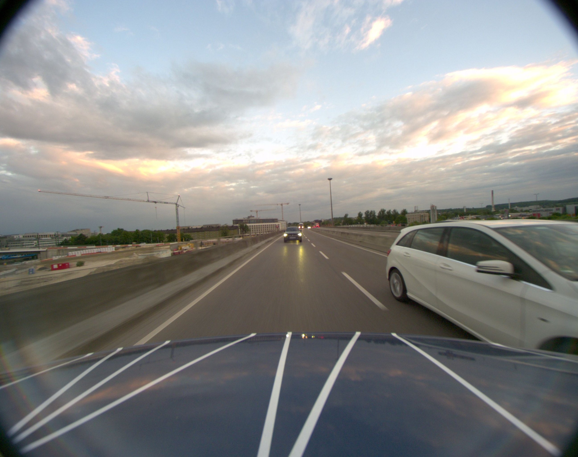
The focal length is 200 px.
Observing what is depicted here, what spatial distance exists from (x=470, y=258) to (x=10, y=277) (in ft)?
404

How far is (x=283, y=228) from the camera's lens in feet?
177

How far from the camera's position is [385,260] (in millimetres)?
4436

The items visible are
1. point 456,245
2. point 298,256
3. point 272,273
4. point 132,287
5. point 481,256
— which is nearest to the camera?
point 481,256

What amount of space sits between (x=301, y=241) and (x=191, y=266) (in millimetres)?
16009

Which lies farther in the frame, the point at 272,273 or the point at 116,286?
the point at 272,273

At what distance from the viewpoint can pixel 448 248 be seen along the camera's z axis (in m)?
4.12

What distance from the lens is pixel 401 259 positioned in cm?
404

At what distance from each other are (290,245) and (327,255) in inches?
268

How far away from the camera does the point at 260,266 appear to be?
910 cm

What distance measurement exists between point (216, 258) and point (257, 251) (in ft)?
19.4

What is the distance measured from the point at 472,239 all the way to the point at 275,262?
7394 millimetres

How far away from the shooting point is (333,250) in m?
13.8

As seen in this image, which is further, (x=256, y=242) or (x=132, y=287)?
(x=256, y=242)

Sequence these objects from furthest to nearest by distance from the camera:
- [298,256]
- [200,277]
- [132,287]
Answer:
[298,256] > [200,277] > [132,287]

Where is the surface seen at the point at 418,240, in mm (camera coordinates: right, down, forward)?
(2325, 182, 3667)

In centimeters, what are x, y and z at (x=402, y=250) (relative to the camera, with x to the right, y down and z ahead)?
(231, 40, 416)

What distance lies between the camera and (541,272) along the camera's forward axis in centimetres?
267

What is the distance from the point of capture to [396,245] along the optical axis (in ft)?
14.1

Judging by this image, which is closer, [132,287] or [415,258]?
[415,258]

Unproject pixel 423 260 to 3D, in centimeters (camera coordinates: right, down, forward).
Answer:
(212, 48, 323)

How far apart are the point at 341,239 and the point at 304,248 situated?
833 cm

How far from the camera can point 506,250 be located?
3270mm
